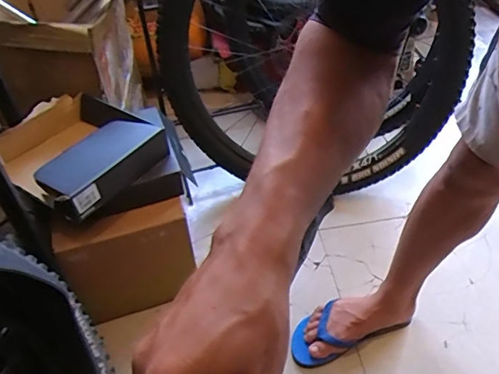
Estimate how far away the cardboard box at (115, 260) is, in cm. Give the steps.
Edges: (61, 270), (191, 242)
True size ≈ 26.5 cm
Size in the image = √((191 - 61)² + (270 - 242)²) = 133 px
Focal length ≈ 470 px
Depth = focal length × true size / size in the image = 470 × 26.5 / 133 = 93.6 cm
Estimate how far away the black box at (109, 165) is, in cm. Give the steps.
Edges: (55, 206), (161, 128)
True size ≈ 24.2 cm
Size in the image = √((161 - 55)² + (206 - 128)²) = 132 px
Depth = focal length × true size / size in the image = 470 × 24.2 / 132 = 86.2 cm
